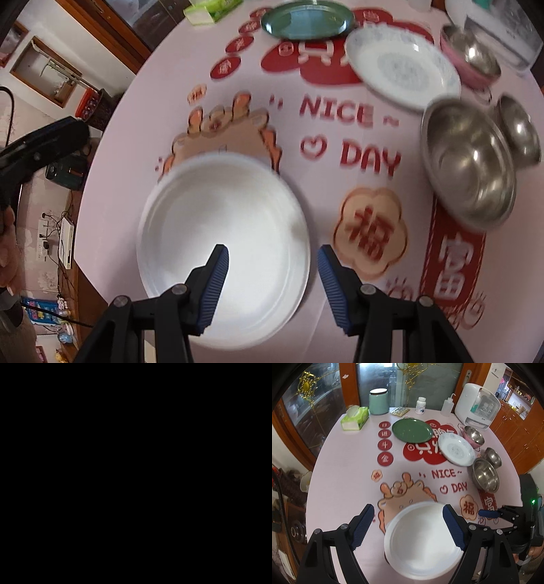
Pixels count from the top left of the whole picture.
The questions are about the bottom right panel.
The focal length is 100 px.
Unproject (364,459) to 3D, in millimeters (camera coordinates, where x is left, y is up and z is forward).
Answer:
(151, 65, 339)

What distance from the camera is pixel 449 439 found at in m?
0.415

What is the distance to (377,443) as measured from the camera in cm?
37.7

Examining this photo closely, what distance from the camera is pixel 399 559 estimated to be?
0.660 ft

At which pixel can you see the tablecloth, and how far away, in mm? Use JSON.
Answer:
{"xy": [340, 468], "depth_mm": 315}

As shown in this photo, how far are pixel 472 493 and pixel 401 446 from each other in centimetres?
31.3

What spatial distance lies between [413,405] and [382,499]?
622 millimetres

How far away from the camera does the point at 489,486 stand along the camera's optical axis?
1.087 ft

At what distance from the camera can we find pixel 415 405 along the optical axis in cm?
57.0

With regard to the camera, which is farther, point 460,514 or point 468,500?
point 468,500

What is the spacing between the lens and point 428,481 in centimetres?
32.6

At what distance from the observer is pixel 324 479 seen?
0.289m

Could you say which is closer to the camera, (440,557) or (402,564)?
(402,564)

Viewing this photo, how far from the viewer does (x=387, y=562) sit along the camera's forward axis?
8.20 inches

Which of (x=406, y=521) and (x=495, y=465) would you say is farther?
(x=495, y=465)

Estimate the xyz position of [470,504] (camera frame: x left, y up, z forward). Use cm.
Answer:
(-21.9, -8.7, 30.5)

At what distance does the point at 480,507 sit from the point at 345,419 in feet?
2.179

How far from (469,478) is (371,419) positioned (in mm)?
532
